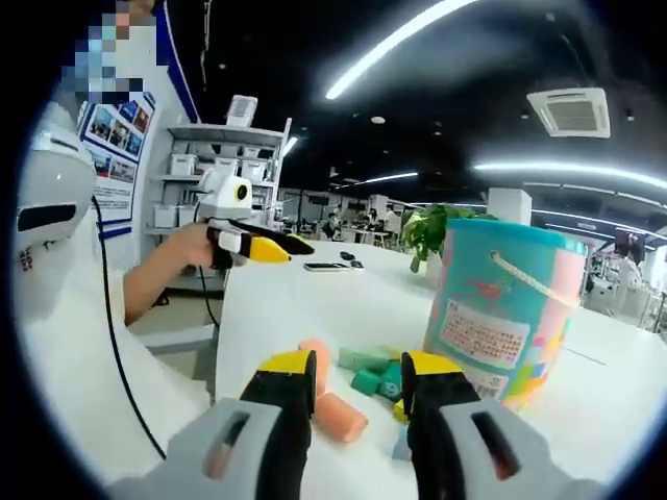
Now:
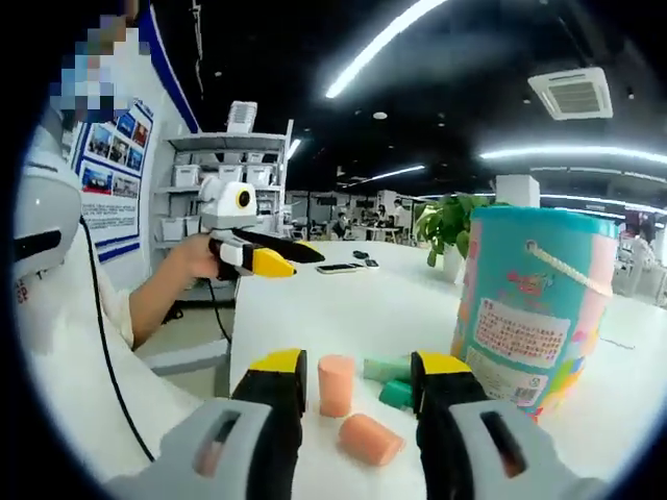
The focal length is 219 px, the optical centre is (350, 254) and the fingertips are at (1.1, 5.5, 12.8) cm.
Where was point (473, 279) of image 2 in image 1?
[444, 284]
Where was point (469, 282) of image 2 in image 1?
[441, 286]
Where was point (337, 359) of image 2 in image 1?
[316, 348]
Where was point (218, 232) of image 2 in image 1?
[216, 221]
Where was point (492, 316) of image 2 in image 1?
[457, 317]
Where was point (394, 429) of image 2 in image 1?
[359, 409]
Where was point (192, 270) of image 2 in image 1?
[188, 256]
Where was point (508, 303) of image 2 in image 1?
[470, 306]
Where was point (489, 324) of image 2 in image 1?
[454, 324]
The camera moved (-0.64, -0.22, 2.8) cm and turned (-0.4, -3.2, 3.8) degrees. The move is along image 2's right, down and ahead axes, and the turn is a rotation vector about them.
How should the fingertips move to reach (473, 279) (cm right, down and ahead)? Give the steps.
Same point in image 1: (444, 284)
Lens distortion: too large to triangulate
Depth ≈ 20.5 cm
Right of the camera ≈ 13.0 cm
Down from the camera ≈ 2.7 cm
From the fingertips = (right, down, depth) - fingertips = (13.0, 2.7, 20.5) - (1.1, 5.5, 12.8) = (11.9, -2.8, 7.7) cm
Between the fingers? no
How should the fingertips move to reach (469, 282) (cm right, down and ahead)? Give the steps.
Same point in image 1: (441, 286)
Lens distortion: too large to triangulate
Depth ≈ 21.5 cm
Right of the camera ≈ 13.1 cm
Down from the camera ≈ 3.1 cm
From the fingertips = (right, down, depth) - fingertips = (13.1, 3.1, 21.5) - (1.1, 5.5, 12.8) = (12.0, -2.4, 8.7) cm
Between the fingers? no
